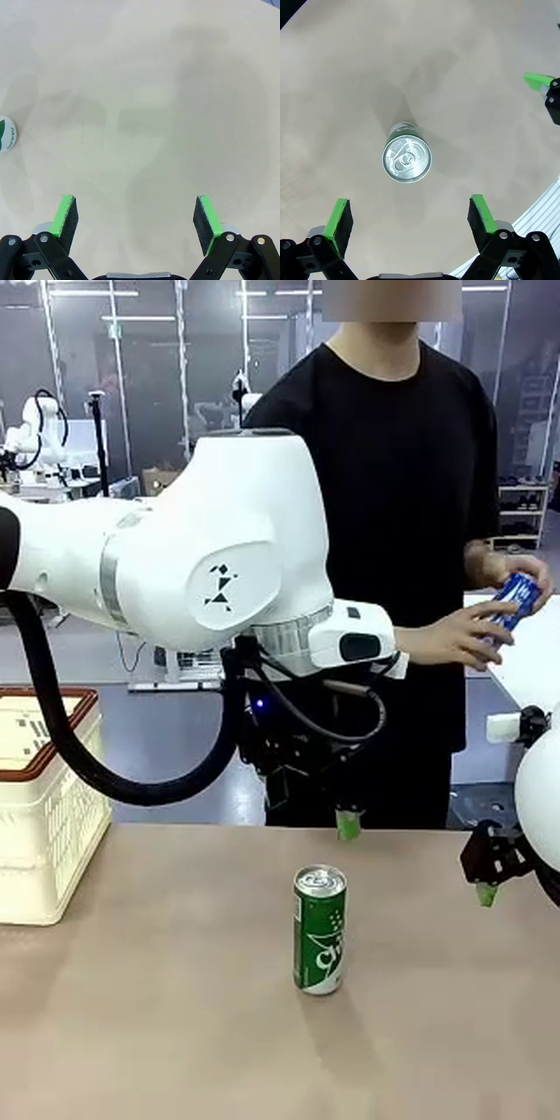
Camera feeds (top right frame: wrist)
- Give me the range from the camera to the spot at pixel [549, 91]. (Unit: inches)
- 6.5 inches, roughly.
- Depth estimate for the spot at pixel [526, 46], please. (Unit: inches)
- I'd say 13.2 inches.
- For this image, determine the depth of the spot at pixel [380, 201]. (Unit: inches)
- Maybe 14.4 inches.
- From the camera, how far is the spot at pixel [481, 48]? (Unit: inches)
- I'd say 13.0 inches.
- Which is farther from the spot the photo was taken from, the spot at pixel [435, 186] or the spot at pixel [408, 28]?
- It would be the spot at pixel [435, 186].
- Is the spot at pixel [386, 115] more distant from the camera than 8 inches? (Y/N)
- Y
